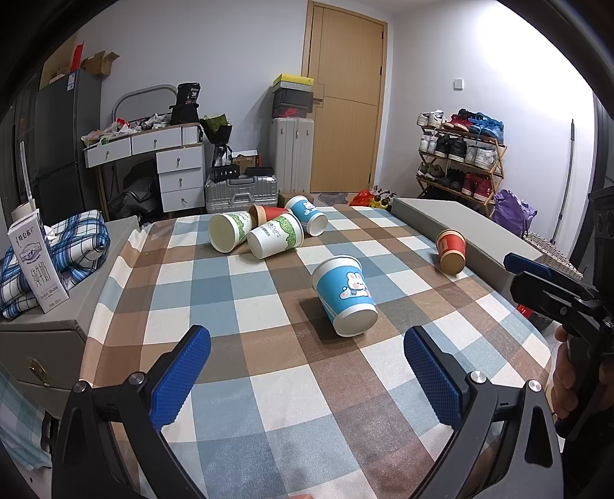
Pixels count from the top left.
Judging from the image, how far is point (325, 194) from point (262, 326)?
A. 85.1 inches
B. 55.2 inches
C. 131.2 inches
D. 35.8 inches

A.

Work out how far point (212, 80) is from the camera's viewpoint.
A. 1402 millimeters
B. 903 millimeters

A.

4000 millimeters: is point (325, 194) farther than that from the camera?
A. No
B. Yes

A.

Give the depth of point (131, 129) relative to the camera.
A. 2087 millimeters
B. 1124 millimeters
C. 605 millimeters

B.

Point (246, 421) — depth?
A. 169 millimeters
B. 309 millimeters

A.

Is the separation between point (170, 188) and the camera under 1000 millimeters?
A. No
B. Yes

A.

